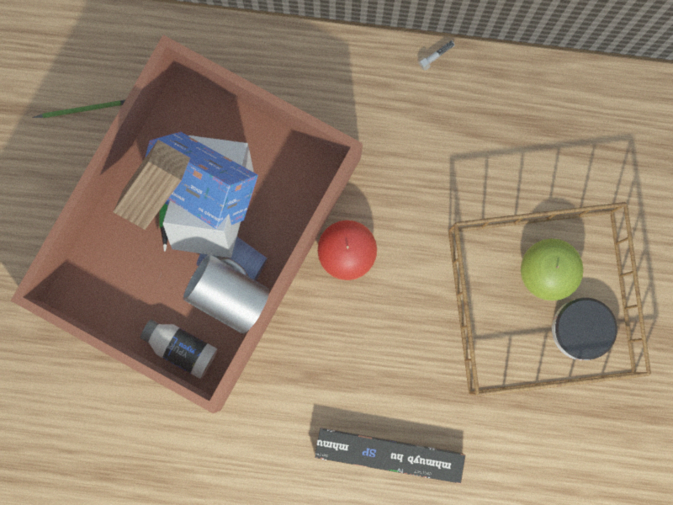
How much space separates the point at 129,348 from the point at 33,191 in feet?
0.844

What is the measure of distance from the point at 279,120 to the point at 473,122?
27.1 centimetres

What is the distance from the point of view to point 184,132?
1.828 metres

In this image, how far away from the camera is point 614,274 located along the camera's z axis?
1.816 meters

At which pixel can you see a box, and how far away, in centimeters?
(209,183), 165.9 centimeters

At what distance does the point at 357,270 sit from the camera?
1753mm

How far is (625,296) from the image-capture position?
1.807 m

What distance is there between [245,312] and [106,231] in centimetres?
27.1

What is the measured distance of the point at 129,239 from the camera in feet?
5.954

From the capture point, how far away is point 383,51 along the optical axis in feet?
6.044

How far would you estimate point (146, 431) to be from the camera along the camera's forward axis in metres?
1.795

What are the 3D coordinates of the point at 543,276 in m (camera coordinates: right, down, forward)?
(0.276, 0.032, 1.741)

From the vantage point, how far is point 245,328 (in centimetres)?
168.3

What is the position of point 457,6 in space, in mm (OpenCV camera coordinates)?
(217, -443, 2353)

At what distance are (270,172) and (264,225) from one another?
0.074 m

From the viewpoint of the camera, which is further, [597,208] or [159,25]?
[159,25]

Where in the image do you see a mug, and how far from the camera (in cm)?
(226, 292), 166.1 cm
